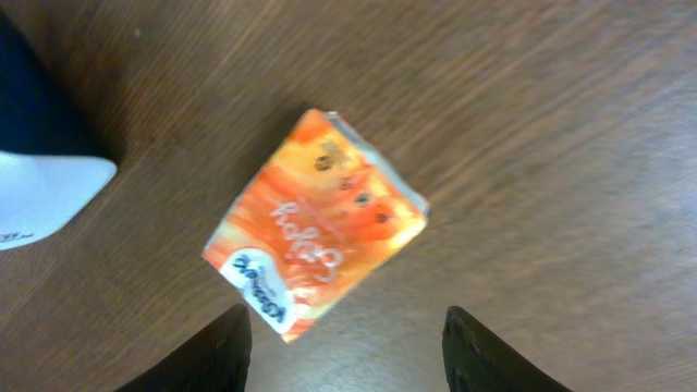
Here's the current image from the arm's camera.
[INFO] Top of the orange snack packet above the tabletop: 0.029 m
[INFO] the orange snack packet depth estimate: 0.119 m
